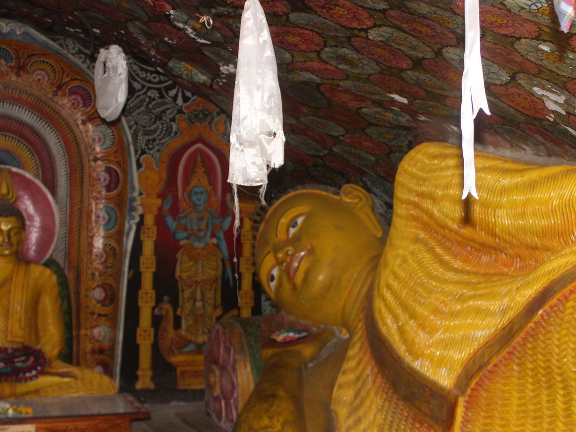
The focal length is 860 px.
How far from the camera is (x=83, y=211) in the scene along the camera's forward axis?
197 inches

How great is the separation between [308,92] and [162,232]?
1572 millimetres

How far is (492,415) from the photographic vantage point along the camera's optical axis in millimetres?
2445

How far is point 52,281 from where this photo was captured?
16.2 feet

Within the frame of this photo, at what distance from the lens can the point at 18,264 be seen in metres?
4.87

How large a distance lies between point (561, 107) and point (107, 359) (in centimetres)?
322

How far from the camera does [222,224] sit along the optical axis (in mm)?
5262

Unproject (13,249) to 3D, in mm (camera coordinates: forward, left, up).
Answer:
(4778, 1484, -185)

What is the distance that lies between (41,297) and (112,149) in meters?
0.92

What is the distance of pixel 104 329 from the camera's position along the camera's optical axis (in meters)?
5.06

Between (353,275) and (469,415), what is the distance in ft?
4.21

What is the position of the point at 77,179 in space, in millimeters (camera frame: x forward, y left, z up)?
(5022, 1196, 204)

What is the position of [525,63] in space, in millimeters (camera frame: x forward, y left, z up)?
(2613, -731, 470)

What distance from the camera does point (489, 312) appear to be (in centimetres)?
254

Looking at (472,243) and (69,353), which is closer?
(472,243)

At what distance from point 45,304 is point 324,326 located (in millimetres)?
1836

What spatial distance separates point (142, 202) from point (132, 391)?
1.11 meters

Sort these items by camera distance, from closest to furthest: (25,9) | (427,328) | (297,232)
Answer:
(427,328) < (297,232) < (25,9)

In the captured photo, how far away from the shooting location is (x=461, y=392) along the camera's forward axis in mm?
2523

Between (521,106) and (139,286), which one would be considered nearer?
(521,106)

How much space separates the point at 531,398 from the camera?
91.3 inches

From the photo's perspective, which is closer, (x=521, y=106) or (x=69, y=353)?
(x=521, y=106)

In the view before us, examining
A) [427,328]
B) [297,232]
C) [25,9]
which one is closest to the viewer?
[427,328]
